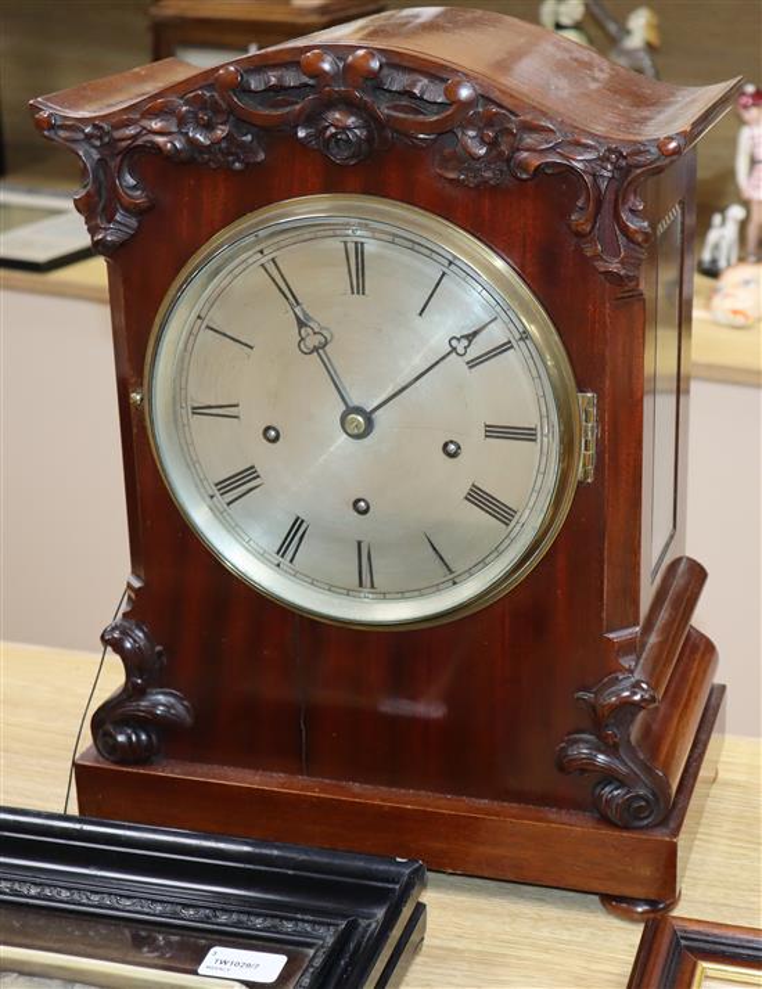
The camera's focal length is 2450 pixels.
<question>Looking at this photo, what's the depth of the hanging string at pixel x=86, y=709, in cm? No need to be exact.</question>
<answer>The camera is 155cm from the hanging string at pixel x=86, y=709.</answer>
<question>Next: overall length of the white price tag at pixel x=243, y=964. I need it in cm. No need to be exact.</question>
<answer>I'd put the white price tag at pixel x=243, y=964 at 4cm.</answer>
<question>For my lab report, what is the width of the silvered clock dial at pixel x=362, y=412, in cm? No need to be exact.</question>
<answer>Best guess: 25cm.</answer>
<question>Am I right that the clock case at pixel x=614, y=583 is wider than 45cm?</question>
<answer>no</answer>
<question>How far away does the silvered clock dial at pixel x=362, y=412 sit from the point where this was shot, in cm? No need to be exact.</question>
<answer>It's roughly 135cm from the lens.</answer>
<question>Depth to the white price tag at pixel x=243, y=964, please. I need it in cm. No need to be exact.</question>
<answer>Close to 125cm.</answer>
